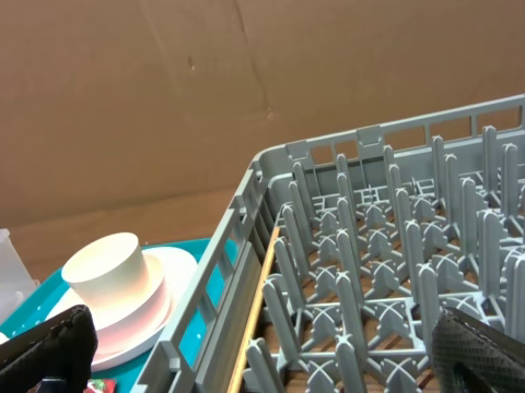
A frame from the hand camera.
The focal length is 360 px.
Q1. Is the dish rack @ [464, 224] leftward or rightward of the gripper?
A1. That's right.

Q2. Determine the axial distance between the fingertips and the dish rack @ [464, 224]. Report lengths in centimetres.
A2. It's 21.1 cm.

